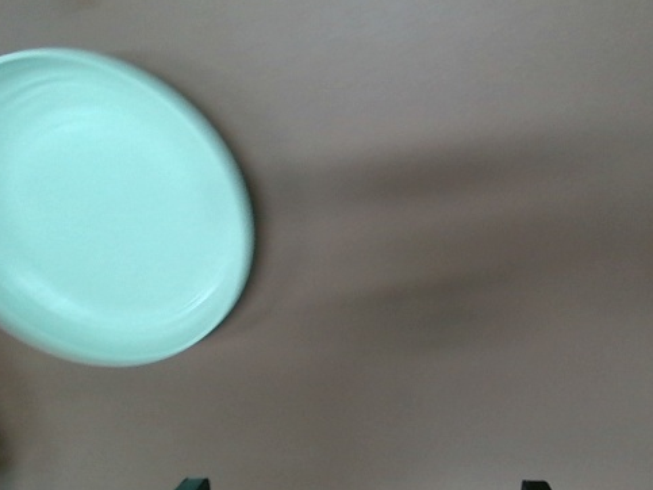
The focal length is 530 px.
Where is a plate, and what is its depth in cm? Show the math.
Position in the image: (166, 328)
Opposite edges: (109, 58), (109, 366)
Size in pixels = 366 - 58 = 308 px
True size ≈ 20.1 cm
Depth = focal length × true size / size in pixels = 530 × 20.1 / 308 = 34.6 cm
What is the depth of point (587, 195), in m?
0.342
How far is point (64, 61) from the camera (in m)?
0.294
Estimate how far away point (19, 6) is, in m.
0.303
